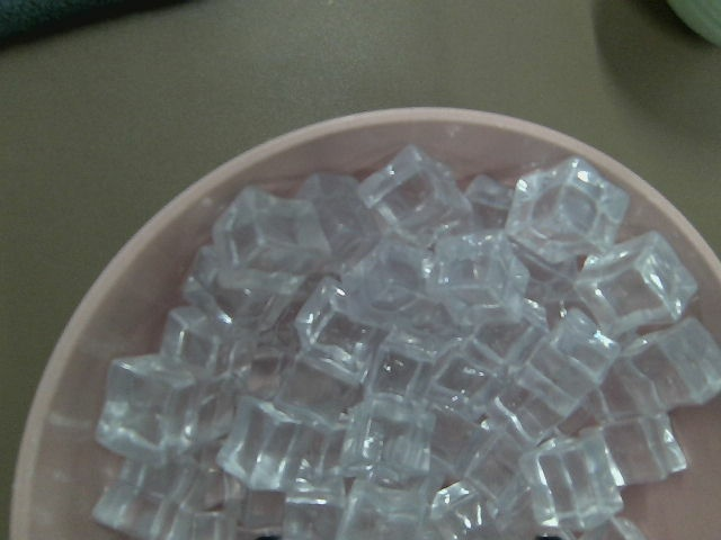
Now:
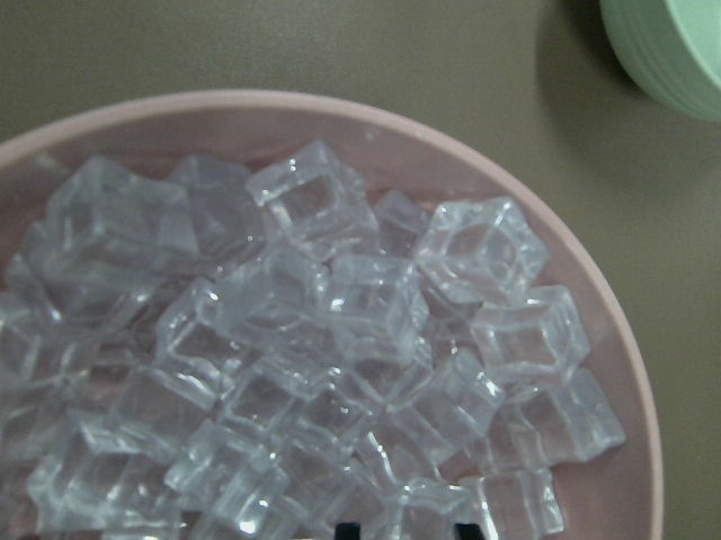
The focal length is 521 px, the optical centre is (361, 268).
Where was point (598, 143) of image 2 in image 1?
[672, 99]
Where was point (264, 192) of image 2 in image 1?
[370, 198]
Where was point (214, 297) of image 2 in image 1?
[341, 292]
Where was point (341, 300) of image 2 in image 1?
[447, 278]
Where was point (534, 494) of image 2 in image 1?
[656, 437]
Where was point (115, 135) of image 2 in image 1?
[260, 168]
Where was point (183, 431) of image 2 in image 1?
[333, 408]
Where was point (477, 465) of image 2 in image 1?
[593, 415]
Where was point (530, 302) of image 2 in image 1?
[626, 252]
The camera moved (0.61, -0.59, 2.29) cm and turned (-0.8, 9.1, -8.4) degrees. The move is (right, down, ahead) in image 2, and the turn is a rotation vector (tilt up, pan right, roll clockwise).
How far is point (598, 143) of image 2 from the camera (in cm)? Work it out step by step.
Match in image 1: (672, 99)
Lens distortion: small
Corrected for the turn = (672, 99) rotated by (0.8, -9.1, 8.4) degrees = (589, 143)
Parallax in x = 589 − 598 = -9 px, too small to triangulate
Depth ≈ 25.4 cm
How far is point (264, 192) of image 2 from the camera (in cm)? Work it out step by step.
Match in image 1: (370, 198)
Lens distortion: small
Corrected for the turn = (370, 198) rotated by (0.8, -9.1, 8.4) degrees = (298, 186)
Parallax in x = 298 − 264 = 34 px
Pixels from centre = 298 − 361 = -63 px
Depth = (focal length × move right − pixels from centre × move ahead) / parallax = (521 × 0.61 − (-63) × 2.29) / 34 = (317.81 − (-144.27)) / 34 = 462.08 / 34 = 13.6 cm
